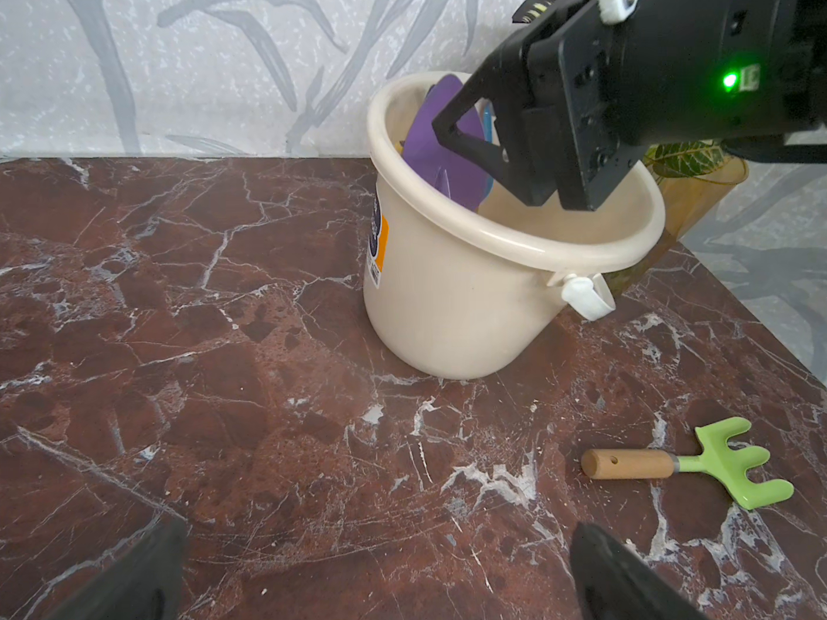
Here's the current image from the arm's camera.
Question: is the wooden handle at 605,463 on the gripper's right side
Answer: Yes.

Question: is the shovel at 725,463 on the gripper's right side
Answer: Yes.

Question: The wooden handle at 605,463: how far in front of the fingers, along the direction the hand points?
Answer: Approx. 18.0 cm.

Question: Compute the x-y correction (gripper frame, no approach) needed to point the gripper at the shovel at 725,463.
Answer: Right: 33.1 cm / down: 19.1 cm.

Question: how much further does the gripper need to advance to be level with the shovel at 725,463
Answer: Approx. 21.0 cm.

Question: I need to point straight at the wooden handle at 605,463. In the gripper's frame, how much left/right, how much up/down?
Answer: Right: 19.2 cm / down: 15.9 cm.

